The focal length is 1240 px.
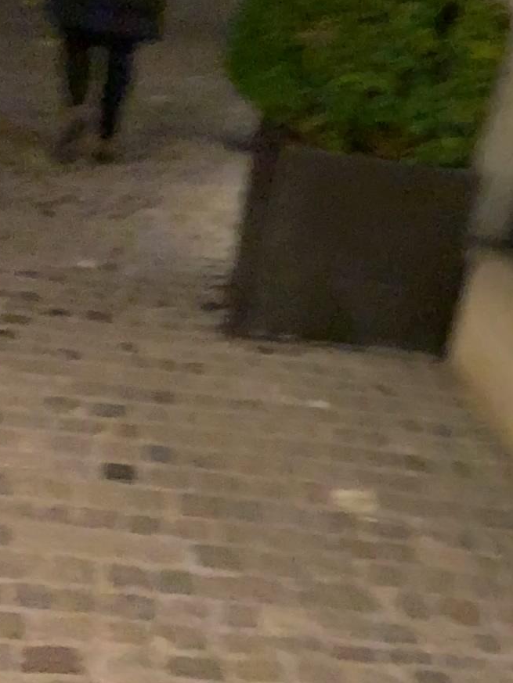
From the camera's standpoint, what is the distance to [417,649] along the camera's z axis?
7.42 ft

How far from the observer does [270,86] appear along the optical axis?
3552mm

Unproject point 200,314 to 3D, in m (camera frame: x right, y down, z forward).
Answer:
(-0.17, -0.08, 3.76)

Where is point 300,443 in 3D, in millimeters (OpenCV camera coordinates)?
(108, 253, 3035)

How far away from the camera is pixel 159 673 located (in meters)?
2.05

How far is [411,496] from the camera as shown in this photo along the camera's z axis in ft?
9.42

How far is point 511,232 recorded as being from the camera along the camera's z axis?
394 centimetres

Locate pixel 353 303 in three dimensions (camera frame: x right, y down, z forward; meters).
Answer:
(0.29, -0.11, 3.66)

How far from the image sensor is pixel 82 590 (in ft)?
7.37

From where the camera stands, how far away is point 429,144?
11.4ft

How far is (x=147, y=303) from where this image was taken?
3771 millimetres

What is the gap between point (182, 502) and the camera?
2641 millimetres
